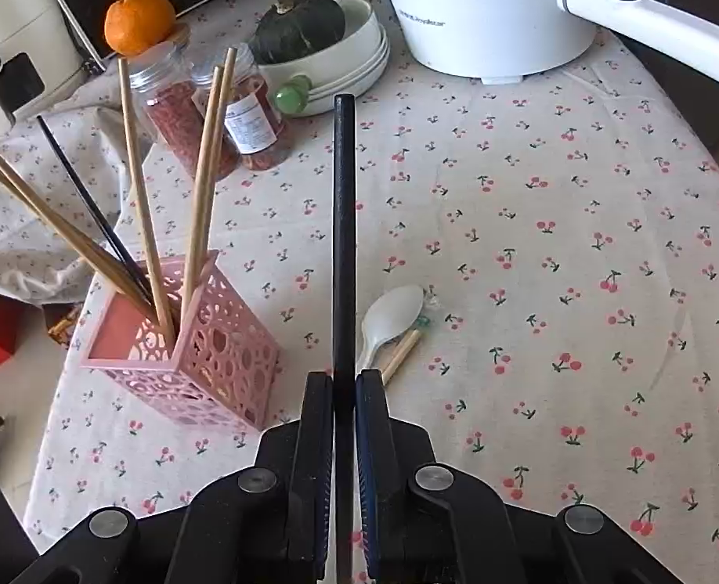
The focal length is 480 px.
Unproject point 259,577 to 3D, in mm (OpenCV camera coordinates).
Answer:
(-16, 47, 67)

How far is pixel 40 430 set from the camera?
75.5 cm

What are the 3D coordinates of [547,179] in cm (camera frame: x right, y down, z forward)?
(14.6, -8.5, 34.7)

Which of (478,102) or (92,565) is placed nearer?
(92,565)

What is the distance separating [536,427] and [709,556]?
0.419 feet

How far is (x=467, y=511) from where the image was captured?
7.0 centimetres

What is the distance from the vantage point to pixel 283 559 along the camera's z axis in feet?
0.217

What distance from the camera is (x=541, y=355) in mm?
272

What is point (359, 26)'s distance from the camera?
451 mm

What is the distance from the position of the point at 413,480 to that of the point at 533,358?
0.216 m

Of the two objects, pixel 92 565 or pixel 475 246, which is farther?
pixel 475 246

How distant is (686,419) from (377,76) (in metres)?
0.423

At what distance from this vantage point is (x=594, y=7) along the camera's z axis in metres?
0.310

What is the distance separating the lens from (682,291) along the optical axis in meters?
0.259

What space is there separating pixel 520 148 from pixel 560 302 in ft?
0.502

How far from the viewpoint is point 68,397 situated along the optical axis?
36.4cm

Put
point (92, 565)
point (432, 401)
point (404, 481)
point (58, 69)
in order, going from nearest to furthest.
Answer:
point (92, 565) → point (404, 481) → point (432, 401) → point (58, 69)

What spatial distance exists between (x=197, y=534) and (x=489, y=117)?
41.7 cm

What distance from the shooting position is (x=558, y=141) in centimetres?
36.5

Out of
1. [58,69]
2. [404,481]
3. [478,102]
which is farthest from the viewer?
[58,69]

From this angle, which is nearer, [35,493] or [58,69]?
[35,493]

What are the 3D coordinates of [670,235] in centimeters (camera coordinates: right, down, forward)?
(21.7, -3.6, 28.4)

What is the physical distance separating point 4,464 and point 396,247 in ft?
2.979
